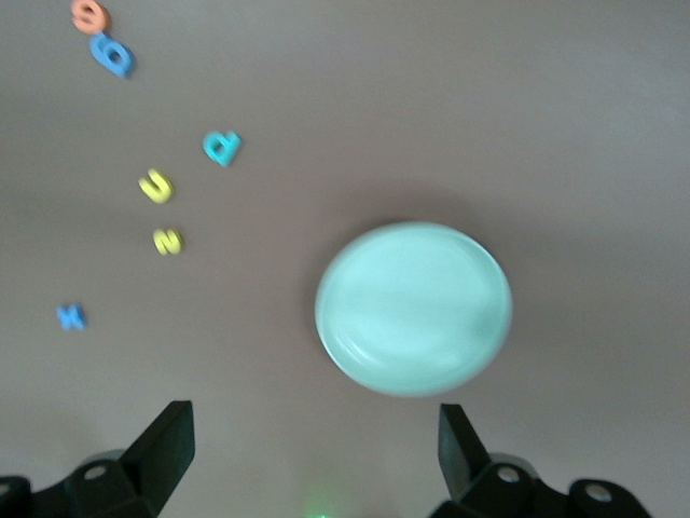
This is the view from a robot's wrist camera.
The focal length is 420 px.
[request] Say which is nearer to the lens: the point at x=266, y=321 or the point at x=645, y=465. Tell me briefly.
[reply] Looks like the point at x=266, y=321.
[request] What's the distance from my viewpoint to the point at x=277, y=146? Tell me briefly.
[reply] Maybe 39.5 cm.
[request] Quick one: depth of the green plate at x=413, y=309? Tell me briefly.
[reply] Maybe 45.1 cm.
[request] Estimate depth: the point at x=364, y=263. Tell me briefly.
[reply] Depth: 42.7 cm.
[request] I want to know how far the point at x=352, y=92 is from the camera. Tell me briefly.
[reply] Somewhere near 37.7 cm.
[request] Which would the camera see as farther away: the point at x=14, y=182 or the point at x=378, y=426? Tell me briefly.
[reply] The point at x=378, y=426 sits farther back.
